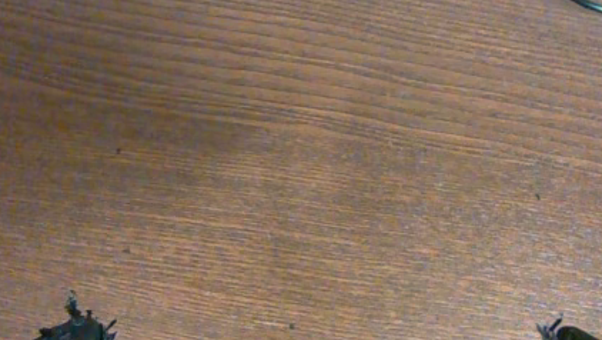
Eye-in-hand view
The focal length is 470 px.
Query: How far is the surface at <462, 262> from the surface at <54, 127>?
Result: 0.182 m
Query: The surface at <67, 335> and the surface at <380, 59>: which of them is farther from the lens?
Result: the surface at <380, 59>
Query: What's the distance to the surface at <54, 127> from the camera position?
Result: 0.204 m
